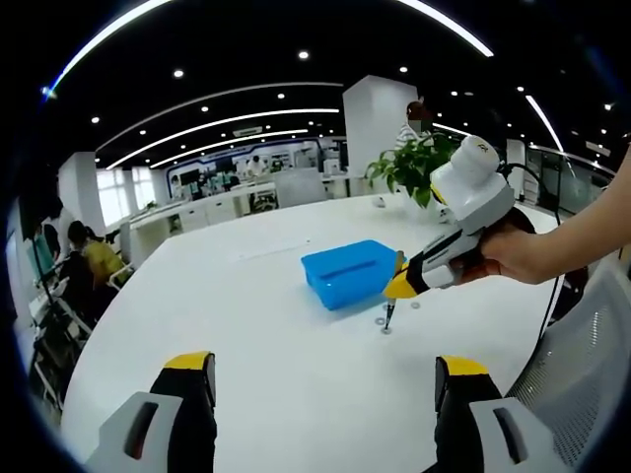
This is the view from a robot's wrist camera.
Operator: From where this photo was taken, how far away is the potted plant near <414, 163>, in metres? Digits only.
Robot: 0.602
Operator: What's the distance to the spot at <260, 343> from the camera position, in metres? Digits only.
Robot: 0.276
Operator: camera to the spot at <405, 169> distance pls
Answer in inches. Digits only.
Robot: 26.7
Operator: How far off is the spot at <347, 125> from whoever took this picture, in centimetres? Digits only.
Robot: 329.5
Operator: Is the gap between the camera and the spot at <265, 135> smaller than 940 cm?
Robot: Yes.
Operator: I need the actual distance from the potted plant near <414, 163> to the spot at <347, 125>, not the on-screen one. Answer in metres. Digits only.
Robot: 3.412
